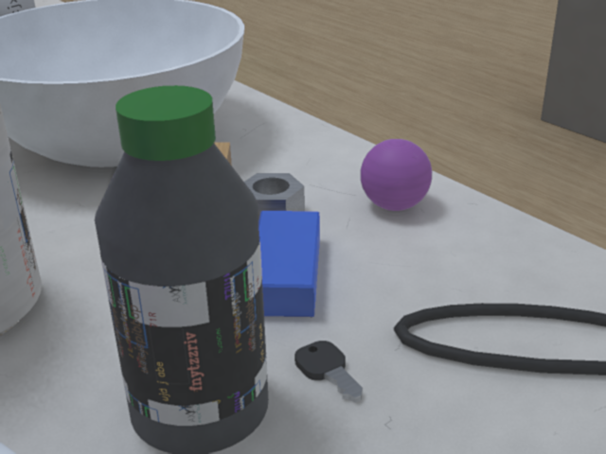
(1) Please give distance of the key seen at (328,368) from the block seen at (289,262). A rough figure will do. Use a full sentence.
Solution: The estimated distance from the block seen at (289,262) to the key seen at (328,368) is 6 centimetres.
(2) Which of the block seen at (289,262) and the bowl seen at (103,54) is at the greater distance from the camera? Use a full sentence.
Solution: Of the block seen at (289,262) and the bowl seen at (103,54), the one farther from the camera is the bowl.
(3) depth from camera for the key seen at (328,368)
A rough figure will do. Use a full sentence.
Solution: Seen from the camera, the key seen at (328,368) lies at a depth of 31 centimetres.
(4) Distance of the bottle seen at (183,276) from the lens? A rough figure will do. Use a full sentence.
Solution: The z-distance from the camera to the bottle seen at (183,276) is 24 centimetres.
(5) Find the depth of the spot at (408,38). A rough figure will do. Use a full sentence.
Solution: The camera depth at the spot at (408,38) is 282 centimetres.
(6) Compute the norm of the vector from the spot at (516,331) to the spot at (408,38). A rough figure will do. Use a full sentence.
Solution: Measured point to point, the spot at (516,331) and the spot at (408,38) are 260 centimetres apart.
